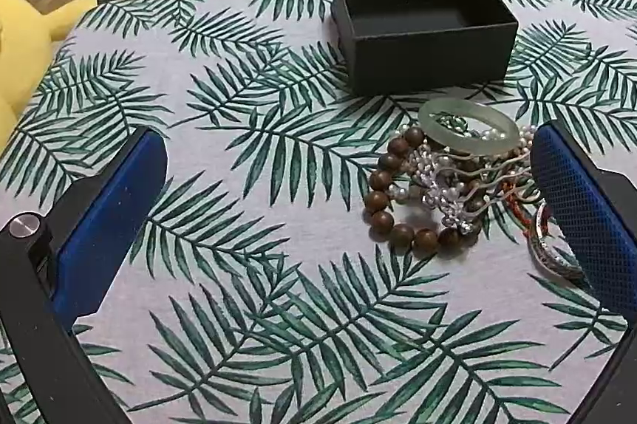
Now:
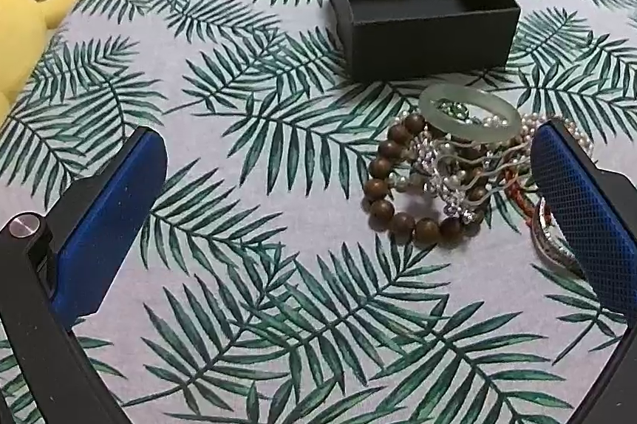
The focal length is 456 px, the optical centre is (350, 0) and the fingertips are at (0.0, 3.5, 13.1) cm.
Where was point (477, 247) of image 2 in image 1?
[475, 256]
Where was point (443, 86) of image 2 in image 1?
[442, 100]
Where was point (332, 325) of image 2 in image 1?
[333, 332]
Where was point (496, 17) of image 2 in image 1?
[494, 31]
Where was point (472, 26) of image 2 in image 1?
[471, 40]
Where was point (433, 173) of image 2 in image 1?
[432, 185]
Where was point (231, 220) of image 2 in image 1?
[235, 231]
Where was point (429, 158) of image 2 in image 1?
[428, 171]
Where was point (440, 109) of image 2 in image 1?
[439, 122]
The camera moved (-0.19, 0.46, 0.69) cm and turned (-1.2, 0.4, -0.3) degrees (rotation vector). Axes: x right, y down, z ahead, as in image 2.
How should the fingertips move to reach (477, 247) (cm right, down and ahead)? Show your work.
Match in image 1: (475, 256)
Lens distortion: too large to triangulate
Depth ≈ 22.0 cm
Right of the camera ≈ 7.1 cm
Down from the camera ≈ 13.7 cm
From the fingertips = (right, down, depth) - fingertips = (7.1, 13.7, 22.0) - (0.0, 3.5, 13.1) = (7.1, 10.2, 8.9) cm
Between the fingers? no
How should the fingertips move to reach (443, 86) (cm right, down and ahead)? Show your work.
Match in image 1: (442, 100)
Lens distortion: small
Corrected for the turn = (442, 100) rotated by (1.2, -0.4, 0.3) degrees = (438, 90)
Disparity in x = 438 - 443 = -5 px, too small to triangulate
Depth ≈ 31.0 cm
Right of the camera ≈ 6.5 cm
Down from the camera ≈ 6.0 cm
From the fingertips = (right, down, depth) - fingertips = (6.5, 6.0, 31.0) - (0.0, 3.5, 13.1) = (6.5, 2.5, 17.9) cm
Between the fingers? no
